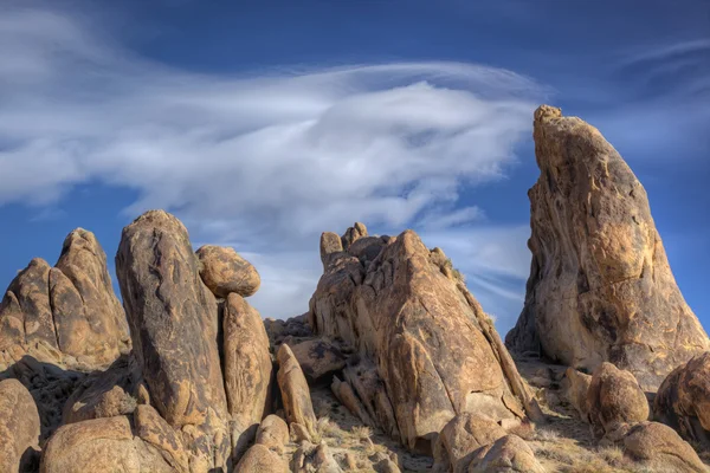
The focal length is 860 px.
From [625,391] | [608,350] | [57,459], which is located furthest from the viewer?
[608,350]

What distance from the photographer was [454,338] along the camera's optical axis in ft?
103

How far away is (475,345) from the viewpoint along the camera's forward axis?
31734mm

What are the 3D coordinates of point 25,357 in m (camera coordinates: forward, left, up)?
(36.69, 14.10, -5.19)

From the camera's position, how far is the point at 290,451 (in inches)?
1076

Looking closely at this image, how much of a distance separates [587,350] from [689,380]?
7.64 m

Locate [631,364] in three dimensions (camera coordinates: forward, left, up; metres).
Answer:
(34.59, -11.15, -5.18)

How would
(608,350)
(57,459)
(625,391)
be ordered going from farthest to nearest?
(608,350) → (625,391) → (57,459)

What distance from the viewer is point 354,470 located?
26500 millimetres

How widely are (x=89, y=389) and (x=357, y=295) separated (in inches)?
442

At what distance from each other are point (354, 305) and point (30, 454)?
47.4 ft

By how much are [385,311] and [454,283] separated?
3.63 meters

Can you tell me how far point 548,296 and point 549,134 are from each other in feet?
24.9

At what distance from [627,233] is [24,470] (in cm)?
2490

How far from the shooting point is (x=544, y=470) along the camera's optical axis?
22.5 m

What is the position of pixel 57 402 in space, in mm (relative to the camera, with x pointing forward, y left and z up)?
(32531, 11291, -6308)

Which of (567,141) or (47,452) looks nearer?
(47,452)

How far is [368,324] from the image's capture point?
34.5 metres

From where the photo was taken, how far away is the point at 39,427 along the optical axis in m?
27.8

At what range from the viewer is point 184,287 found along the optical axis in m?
29.4

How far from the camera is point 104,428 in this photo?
24.9 meters

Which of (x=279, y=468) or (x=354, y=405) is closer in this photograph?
(x=279, y=468)

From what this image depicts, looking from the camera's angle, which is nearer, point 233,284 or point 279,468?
point 279,468
